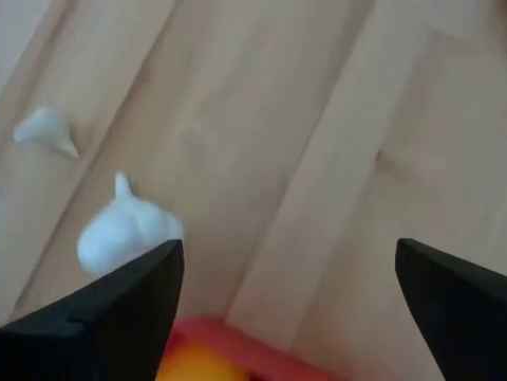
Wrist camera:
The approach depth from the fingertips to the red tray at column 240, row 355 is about 4.2 centimeters.
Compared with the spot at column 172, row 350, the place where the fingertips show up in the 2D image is higher.
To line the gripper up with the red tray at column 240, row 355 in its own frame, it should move 2.2 centimeters left and 8.4 centimeters down.
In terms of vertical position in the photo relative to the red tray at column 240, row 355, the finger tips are further up.
